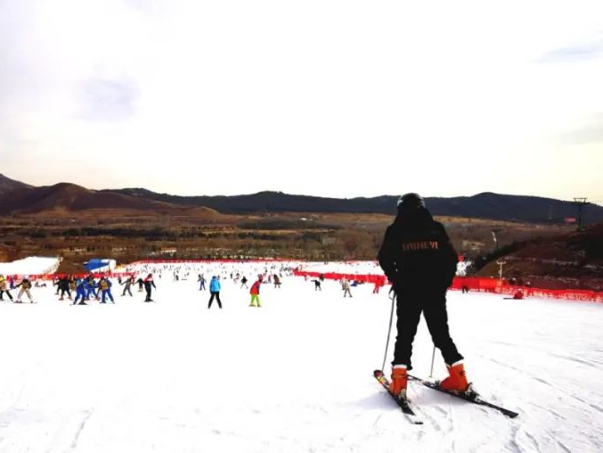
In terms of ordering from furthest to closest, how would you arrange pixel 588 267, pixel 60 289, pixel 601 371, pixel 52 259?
pixel 52 259 > pixel 588 267 > pixel 60 289 > pixel 601 371

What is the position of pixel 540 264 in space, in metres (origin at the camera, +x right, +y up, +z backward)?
(21.64, -3.49, -46.07)

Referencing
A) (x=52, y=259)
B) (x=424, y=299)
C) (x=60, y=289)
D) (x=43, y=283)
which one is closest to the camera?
(x=424, y=299)

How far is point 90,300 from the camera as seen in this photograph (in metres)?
21.5

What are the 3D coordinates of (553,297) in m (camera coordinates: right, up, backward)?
(12.48, -3.56, -25.25)

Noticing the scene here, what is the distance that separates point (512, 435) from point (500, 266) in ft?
144

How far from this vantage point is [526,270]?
45709mm

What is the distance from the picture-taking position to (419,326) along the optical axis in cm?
1129

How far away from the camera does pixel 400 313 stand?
4.85 m

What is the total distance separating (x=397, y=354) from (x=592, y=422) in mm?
1655

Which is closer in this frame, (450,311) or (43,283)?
(450,311)

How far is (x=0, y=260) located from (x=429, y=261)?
220 feet

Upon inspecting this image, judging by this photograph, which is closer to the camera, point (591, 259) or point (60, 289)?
point (60, 289)

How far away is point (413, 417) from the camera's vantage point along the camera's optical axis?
423cm

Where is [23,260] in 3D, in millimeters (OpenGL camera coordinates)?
(-38116, -4727, -59821)

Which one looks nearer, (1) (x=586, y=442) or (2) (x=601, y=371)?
(1) (x=586, y=442)

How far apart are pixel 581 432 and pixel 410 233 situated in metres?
2.14

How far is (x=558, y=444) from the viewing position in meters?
3.81

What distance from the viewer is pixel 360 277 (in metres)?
41.3

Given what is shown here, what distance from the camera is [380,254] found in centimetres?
505

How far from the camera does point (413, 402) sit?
15.5ft

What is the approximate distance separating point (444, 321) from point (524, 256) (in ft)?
158

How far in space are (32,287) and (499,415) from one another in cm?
3423
